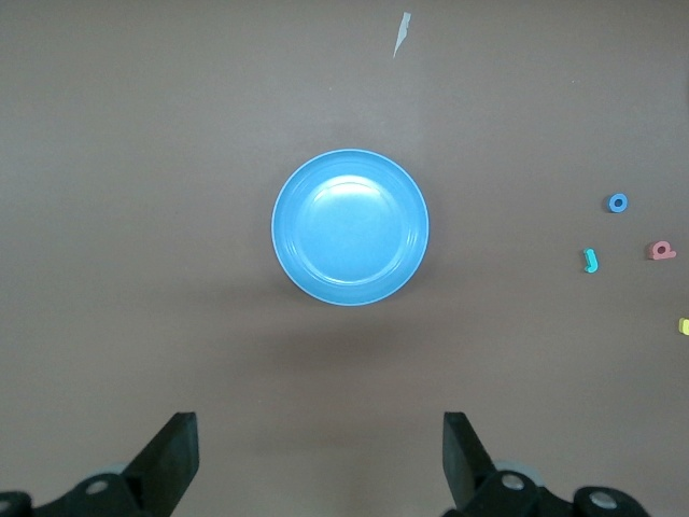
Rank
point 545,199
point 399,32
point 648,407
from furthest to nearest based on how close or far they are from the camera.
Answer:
1. point 648,407
2. point 545,199
3. point 399,32

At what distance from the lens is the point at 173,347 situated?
566 millimetres

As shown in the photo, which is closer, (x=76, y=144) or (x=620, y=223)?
(x=76, y=144)

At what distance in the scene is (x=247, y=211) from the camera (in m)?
0.54

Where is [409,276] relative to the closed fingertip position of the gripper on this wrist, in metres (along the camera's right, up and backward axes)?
(0.090, 0.045, -0.375)

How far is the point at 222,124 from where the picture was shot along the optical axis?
523 mm

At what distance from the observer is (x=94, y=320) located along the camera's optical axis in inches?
21.91

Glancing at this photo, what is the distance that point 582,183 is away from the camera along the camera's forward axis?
55.0 cm

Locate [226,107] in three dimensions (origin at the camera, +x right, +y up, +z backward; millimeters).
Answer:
(-152, 195, -520)

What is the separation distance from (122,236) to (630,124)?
68.0 cm

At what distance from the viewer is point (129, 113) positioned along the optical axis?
51.7cm

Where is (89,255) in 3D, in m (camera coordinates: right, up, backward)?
(-0.338, 0.010, -0.543)

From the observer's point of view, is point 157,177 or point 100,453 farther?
point 100,453

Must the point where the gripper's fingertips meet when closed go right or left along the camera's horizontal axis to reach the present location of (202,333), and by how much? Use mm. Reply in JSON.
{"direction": "left", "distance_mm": 186}

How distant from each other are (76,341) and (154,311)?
0.378ft

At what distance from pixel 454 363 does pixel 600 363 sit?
21.1 centimetres

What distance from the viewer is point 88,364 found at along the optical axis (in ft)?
1.86

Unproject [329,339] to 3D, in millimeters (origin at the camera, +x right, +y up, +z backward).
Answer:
(-24, -105, -571)

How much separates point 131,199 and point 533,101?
531 millimetres

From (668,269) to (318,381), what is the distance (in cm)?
51.0

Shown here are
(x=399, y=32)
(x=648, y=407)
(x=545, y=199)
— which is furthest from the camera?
(x=648, y=407)

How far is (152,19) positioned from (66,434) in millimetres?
564

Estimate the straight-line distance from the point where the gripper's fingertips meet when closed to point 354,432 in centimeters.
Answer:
46.5

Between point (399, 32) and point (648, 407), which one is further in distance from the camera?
point (648, 407)

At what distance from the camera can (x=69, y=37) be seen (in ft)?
1.65

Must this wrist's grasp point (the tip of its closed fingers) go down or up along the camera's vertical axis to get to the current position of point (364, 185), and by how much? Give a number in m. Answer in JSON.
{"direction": "up", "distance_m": 0.161}

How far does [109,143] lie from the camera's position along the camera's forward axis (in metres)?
0.52
